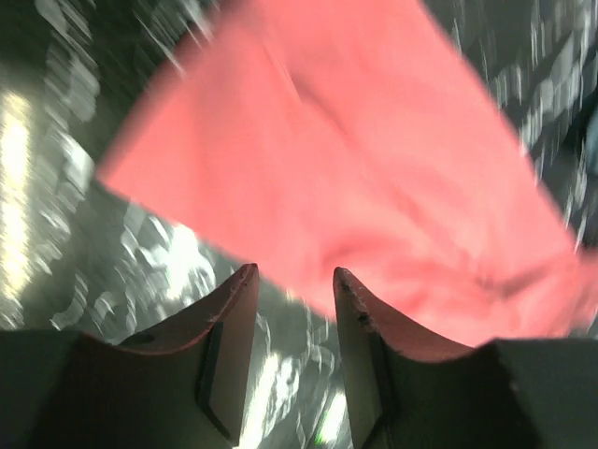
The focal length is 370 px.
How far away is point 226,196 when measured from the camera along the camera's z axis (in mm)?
252

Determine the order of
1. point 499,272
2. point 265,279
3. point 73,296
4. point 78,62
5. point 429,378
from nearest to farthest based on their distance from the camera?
point 429,378 → point 78,62 → point 73,296 → point 265,279 → point 499,272

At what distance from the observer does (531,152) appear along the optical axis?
1.184 ft

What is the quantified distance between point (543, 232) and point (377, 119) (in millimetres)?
279

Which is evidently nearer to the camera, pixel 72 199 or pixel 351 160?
pixel 72 199

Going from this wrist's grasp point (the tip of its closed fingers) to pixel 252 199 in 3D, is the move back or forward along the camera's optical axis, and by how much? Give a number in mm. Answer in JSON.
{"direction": "forward", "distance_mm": 110}

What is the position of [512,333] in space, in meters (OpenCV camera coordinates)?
(0.272, 0.135, 0.462)

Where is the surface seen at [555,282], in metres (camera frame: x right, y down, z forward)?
(0.329, 0.070, 0.464)

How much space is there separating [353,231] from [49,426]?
274 mm

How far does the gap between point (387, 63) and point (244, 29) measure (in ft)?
0.333

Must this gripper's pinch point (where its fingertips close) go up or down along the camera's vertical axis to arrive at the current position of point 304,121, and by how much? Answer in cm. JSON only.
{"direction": "up", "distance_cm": 9.2}

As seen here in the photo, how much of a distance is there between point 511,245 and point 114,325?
0.390 m

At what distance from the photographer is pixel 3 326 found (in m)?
0.232

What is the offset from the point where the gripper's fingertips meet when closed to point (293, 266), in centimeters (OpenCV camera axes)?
(-0.3, 1.1, 13.9)

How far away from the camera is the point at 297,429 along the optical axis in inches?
15.35

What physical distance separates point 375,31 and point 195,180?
155 millimetres

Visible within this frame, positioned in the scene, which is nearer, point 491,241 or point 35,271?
point 35,271

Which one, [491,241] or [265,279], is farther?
[491,241]

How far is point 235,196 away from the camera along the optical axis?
25.4cm

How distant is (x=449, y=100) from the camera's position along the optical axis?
0.935 feet

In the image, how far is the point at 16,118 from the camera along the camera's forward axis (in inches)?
7.60

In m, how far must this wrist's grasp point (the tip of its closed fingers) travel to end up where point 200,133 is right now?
0.128

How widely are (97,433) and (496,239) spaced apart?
1.329 feet

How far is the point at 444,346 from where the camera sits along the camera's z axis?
0.235ft

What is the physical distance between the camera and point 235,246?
10.57 inches

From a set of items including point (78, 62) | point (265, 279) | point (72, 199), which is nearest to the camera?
point (78, 62)

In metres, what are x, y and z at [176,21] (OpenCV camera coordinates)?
(-0.070, -0.117, 0.204)
